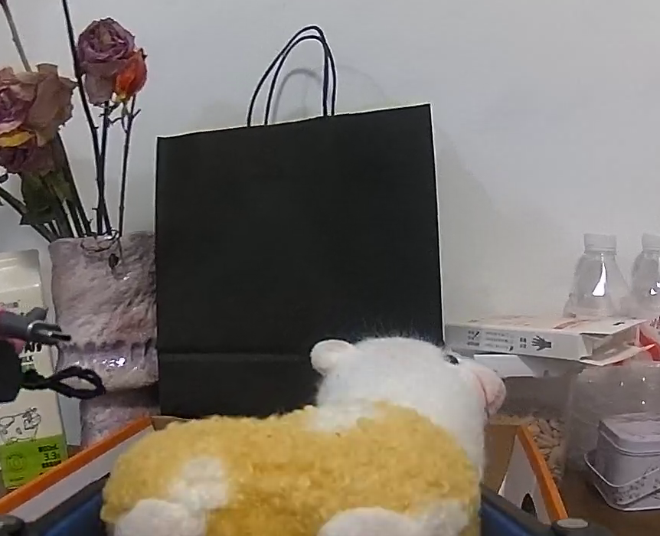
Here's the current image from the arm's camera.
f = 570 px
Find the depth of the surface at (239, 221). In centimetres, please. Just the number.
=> 48.3
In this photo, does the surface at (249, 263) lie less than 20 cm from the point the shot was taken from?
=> Nope.
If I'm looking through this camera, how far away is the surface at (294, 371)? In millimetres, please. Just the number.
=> 469
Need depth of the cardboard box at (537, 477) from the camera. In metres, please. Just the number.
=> 0.328
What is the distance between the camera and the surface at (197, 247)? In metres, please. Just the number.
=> 0.490
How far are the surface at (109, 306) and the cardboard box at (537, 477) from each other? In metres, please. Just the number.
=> 0.387
